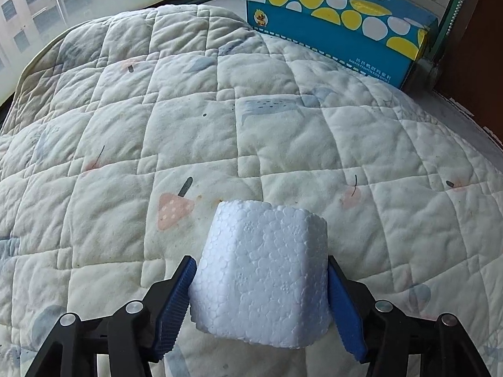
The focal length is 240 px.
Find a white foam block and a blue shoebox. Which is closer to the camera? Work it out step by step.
White foam block: at (262, 278), depth ~ 9.8 cm
Blue shoebox: at (340, 24), depth ~ 18.7 cm
Compare the depths: 9.8 < 18.7
Closer to the camera: white foam block
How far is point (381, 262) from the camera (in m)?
0.13
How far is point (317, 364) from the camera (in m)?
0.11
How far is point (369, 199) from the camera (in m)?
0.15
